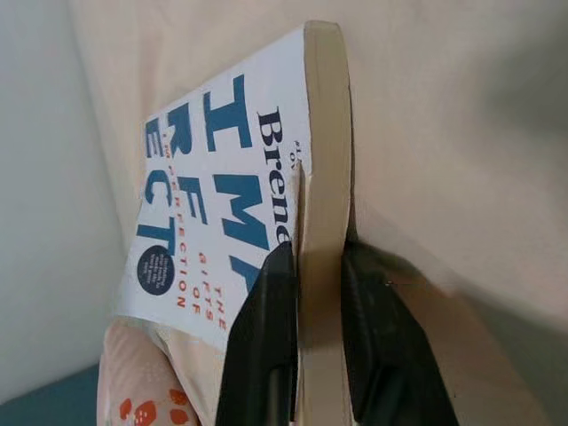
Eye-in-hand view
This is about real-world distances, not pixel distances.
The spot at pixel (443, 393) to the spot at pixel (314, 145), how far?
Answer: 6.0 centimetres
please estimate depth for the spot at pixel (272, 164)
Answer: 11.1 centimetres
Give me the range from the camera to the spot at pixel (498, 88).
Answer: 6.6 centimetres
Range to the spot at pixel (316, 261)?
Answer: 9.3 centimetres
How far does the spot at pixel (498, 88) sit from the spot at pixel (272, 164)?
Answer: 6.3 centimetres
